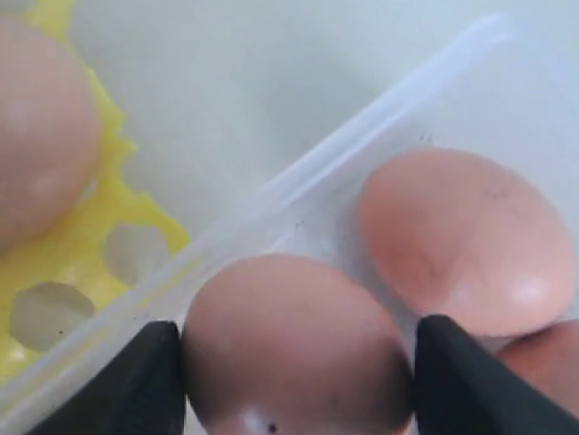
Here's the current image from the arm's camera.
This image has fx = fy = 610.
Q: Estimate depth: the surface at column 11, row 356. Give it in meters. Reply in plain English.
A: Looks like 0.143 metres.
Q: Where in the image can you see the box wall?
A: column 304, row 176
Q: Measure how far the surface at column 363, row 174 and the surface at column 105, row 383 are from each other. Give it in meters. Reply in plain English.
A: About 0.113 metres apart.
